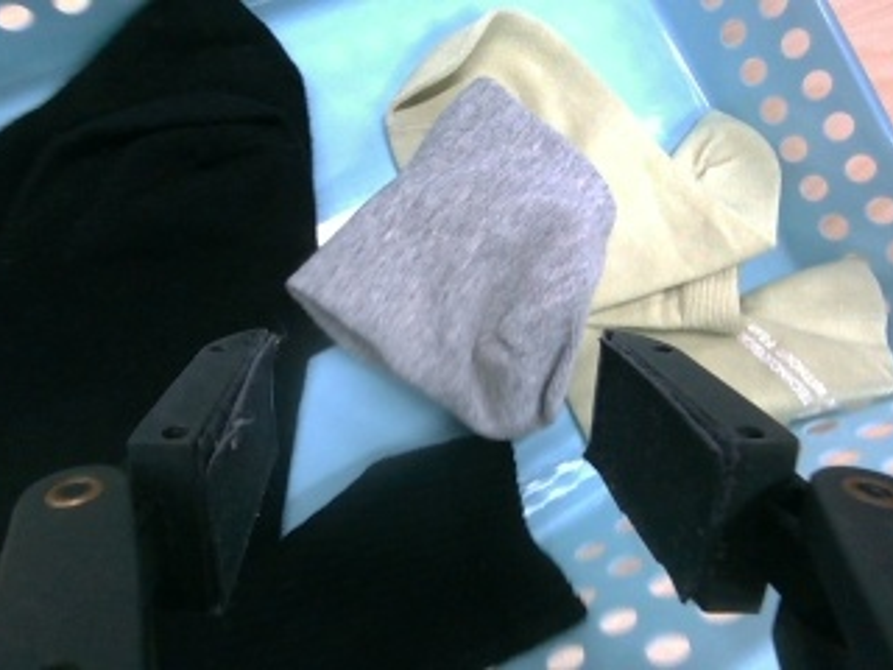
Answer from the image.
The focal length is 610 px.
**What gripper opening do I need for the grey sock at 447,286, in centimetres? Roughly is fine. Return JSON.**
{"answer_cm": 8}

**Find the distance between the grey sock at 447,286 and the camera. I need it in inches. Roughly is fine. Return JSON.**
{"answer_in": 6}

